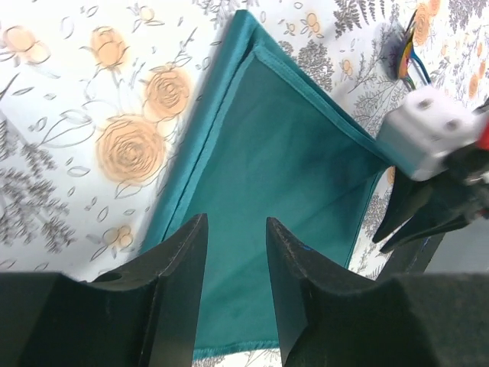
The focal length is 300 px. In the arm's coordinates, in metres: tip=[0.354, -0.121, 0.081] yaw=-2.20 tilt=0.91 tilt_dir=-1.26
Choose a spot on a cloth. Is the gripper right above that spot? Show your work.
Cloth: pixel (345, 45)
Where the gripper would land: (186, 202)
Error right in the picture ≈ 0.168 m
Error up in the picture ≈ 0.122 m
Picture right, in the arm's axes = (cos(yaw), sin(yaw)) = (cos(-2.20), sin(-2.20)) = (-0.589, -0.808)
Picture up, in the arm's axes = (-sin(yaw), cos(yaw)) = (0.808, -0.589)
Move = error right × picture right + error up × picture up = 0.168 × (-0.589, -0.808) + 0.122 × (0.808, -0.589) = (0.000, -0.208) m
Target = tip + move = (0.354, -0.121) + (0.000, -0.208) = (0.354, -0.329) m
Distance to move = √(0.000² + (-0.208)²) = 0.208 m
Lined up (within 0.02 m)? 0.208 ≥ 0.02, so no
